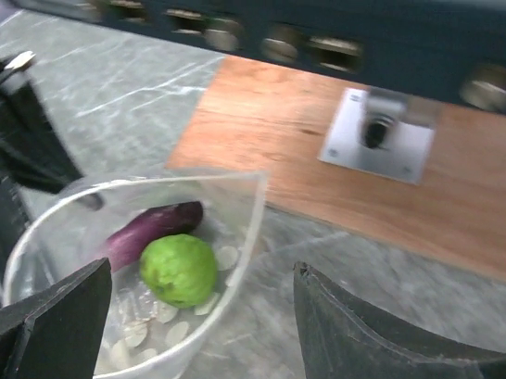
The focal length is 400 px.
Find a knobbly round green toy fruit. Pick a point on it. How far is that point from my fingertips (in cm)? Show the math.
Where the fingertips would meet: at (199, 271), depth ≈ 14.9 cm
Knobbly round green toy fruit: at (179, 272), depth ≈ 37.0 cm
Forward = object depth − fingertip depth = 37.0 − 14.9 = 22.1 cm
Right of the fingertips ≈ -2.7 cm
Down from the fingertips ≈ 2.9 cm
Straight-line distance = √(forward² + right² + down²) = √(22.1² + (-2.7)² + 2.9²) = 22.5 cm
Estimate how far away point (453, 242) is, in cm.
36.7
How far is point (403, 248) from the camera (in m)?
0.38
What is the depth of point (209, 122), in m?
0.49
